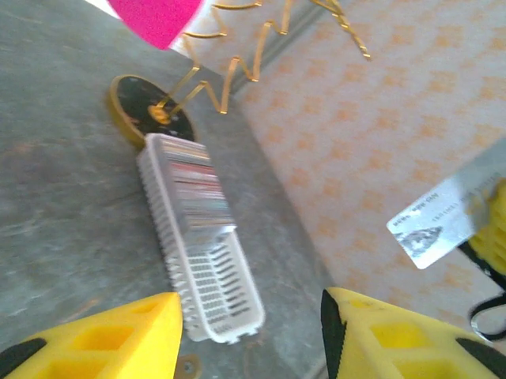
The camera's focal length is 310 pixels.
In the photo, does the printed credit card appear to the left of the hand? Return JSON. -> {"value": false}
Distance of the printed credit card from the lens? Use inches. Return JSON. -> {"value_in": 6.5}
